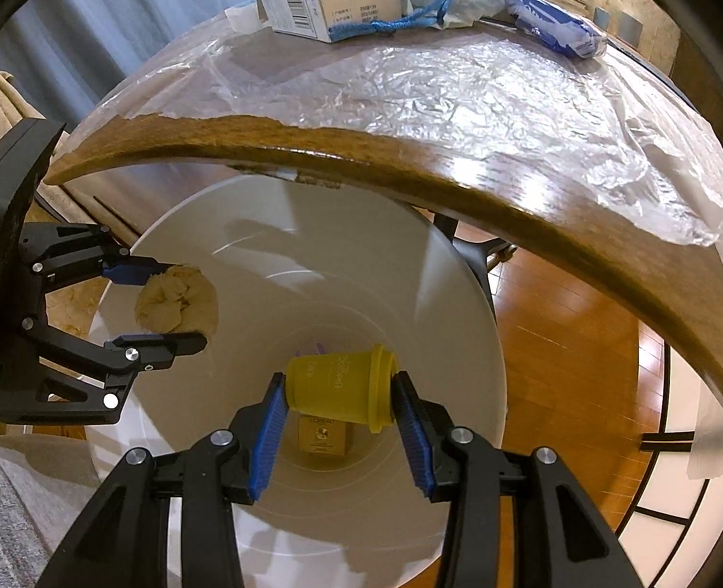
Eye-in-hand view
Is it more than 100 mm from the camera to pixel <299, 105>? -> No.
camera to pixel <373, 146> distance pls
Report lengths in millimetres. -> 66 mm.
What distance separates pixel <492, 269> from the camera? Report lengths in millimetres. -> 1021 mm.
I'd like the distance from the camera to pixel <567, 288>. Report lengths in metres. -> 0.958 m.
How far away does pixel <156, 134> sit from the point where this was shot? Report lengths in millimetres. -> 89 mm.
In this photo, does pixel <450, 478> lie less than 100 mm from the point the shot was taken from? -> Yes.
